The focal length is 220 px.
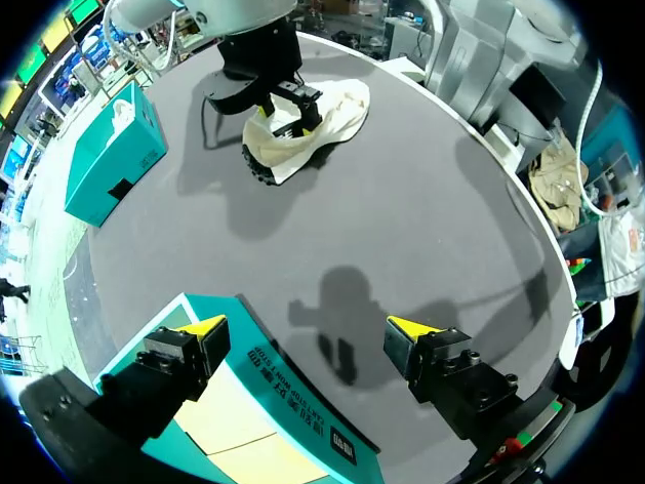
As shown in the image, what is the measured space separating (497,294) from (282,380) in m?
0.387

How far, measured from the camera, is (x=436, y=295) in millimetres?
302

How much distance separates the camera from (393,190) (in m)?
0.350

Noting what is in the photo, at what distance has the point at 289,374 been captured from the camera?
0.257 metres

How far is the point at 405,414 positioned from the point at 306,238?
33.9cm

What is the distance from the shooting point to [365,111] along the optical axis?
1.190 ft

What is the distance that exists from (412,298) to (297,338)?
0.181m

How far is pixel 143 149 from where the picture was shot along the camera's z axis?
0.332 m

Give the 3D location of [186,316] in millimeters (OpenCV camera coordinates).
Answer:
(-144, 79, 187)

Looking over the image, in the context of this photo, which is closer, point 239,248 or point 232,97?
point 232,97

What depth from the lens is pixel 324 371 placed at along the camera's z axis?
0.278 m

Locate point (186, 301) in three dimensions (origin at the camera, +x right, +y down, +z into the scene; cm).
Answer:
(-13.0, 5.7, 17.3)

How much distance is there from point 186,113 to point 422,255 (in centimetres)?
66.3

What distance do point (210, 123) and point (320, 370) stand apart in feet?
1.819

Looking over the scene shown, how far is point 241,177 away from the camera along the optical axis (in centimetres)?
36.4

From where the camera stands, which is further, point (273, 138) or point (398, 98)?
point (398, 98)

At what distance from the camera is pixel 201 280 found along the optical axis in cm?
31.6

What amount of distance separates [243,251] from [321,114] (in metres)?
0.250

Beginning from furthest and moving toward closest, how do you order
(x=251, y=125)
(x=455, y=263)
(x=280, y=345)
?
(x=455, y=263) → (x=280, y=345) → (x=251, y=125)

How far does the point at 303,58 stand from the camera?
0.478 meters

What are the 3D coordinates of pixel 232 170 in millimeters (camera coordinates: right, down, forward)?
(-169, -135, 369)

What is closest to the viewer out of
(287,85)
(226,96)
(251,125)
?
(226,96)

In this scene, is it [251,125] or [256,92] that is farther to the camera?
[251,125]
